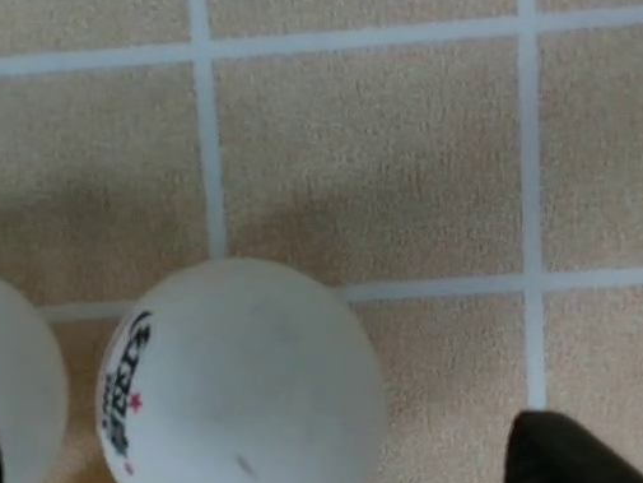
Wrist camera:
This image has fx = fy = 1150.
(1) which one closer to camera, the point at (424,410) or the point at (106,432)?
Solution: point at (106,432)
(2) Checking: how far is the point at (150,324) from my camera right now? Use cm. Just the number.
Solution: 14.9
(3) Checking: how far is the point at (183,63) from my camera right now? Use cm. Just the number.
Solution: 16.8
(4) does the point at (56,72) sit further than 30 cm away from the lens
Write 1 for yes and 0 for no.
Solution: 0
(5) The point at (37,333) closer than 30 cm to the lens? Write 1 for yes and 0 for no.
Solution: 1
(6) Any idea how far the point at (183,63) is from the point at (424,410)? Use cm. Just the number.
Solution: 6.6
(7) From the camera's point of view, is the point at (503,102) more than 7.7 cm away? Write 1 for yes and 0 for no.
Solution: 1
